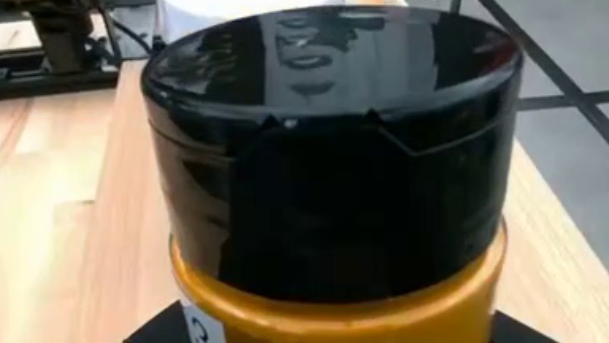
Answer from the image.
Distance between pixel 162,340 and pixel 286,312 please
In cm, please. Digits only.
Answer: 2.6
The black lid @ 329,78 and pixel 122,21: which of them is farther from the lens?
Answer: pixel 122,21
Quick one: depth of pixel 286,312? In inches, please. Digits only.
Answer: 2.3
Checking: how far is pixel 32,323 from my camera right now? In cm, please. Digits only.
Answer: 33.9
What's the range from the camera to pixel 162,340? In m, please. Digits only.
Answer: 0.073
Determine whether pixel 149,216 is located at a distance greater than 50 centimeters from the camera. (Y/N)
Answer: N.
